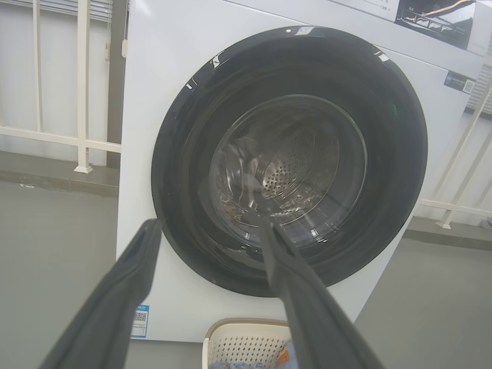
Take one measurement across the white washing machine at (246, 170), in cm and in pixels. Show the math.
Actual size ≈ 59.3 cm
Edges: (121, 170), (434, 170)
Size in the image = 434 − 121 = 313 px
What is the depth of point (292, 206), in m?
0.53
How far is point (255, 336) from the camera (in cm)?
57.9
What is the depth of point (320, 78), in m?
0.38
